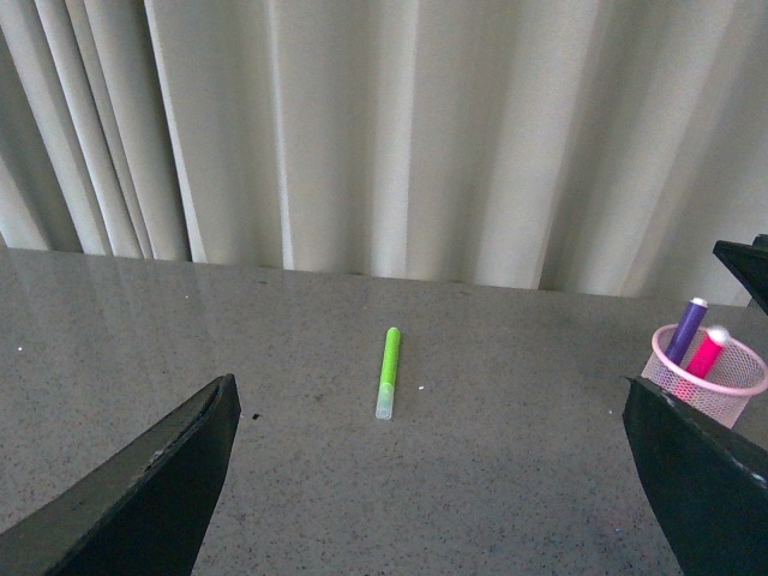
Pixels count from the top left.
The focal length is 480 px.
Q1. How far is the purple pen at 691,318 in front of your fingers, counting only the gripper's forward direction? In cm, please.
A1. ~27.0 centimeters

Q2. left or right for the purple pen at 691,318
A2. right

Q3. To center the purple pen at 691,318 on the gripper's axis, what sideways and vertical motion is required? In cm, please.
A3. 26.0 centimeters right; 15.5 centimeters down

